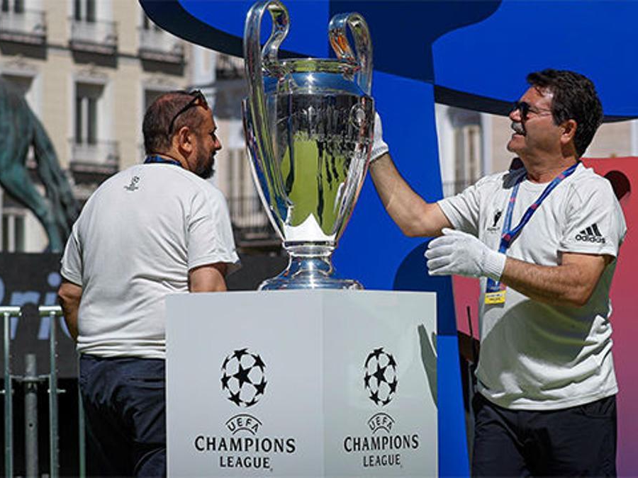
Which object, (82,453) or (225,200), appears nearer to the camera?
(225,200)

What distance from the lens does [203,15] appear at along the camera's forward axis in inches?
214

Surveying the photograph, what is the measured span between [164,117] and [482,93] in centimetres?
158

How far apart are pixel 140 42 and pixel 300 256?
37114 millimetres

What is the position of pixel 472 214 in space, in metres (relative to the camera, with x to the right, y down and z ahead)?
(0.43, -0.07, 4.60)

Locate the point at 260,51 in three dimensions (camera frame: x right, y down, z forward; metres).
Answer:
(-0.13, -0.43, 3.83)

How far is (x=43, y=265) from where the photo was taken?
10156mm

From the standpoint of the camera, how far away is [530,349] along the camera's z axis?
4.17m

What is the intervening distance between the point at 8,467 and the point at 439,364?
2089 millimetres

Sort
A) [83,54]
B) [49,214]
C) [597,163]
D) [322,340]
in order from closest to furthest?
[322,340] < [597,163] < [49,214] < [83,54]

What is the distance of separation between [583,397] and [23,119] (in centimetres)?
1955

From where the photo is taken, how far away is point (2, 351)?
9062 mm

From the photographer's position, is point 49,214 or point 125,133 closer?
point 49,214

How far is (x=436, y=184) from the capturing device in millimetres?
5526

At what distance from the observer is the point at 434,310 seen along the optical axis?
3983mm

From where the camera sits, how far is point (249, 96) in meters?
3.88

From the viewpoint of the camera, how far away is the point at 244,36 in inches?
151

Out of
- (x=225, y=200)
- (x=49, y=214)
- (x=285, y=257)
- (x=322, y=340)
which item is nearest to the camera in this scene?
(x=322, y=340)

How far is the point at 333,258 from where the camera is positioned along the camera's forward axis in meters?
5.40

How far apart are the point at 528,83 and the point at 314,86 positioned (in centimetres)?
210

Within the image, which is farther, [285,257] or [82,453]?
[285,257]

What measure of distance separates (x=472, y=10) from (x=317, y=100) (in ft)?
6.62

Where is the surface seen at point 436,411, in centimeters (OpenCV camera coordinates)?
(28, 42, 400)
